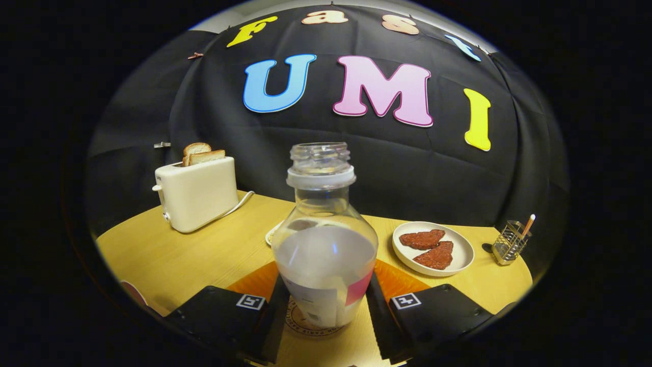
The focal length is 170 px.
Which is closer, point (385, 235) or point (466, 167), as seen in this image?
point (385, 235)

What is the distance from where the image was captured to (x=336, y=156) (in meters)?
0.08

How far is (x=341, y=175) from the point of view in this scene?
80 millimetres

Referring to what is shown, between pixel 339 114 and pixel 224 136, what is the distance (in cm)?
50.0

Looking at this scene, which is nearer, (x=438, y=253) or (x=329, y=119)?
(x=438, y=253)

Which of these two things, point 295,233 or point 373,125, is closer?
point 295,233

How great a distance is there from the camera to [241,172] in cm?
62.6

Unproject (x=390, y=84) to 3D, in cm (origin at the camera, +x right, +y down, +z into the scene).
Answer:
(20.9, -41.8, 43.9)

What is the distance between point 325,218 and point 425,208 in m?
0.59

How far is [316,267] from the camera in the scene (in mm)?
75

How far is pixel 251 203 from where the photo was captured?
49.0 centimetres

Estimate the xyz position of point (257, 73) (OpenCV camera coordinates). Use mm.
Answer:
(-307, -567, 481)

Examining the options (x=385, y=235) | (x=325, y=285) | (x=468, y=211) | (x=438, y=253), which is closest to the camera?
(x=325, y=285)

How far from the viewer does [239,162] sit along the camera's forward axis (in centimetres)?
61.3

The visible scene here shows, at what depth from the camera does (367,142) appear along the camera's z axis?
0.52 metres

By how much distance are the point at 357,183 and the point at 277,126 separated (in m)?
0.38

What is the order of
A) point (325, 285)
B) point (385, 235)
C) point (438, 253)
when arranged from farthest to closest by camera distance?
1. point (385, 235)
2. point (438, 253)
3. point (325, 285)

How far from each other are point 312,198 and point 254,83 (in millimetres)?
725

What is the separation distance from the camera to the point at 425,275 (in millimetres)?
227

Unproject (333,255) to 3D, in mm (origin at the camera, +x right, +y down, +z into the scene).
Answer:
(2, 37, 77)

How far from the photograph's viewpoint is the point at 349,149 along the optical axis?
1.753 ft

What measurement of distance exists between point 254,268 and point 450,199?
665 millimetres

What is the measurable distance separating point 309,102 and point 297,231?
22.23 inches
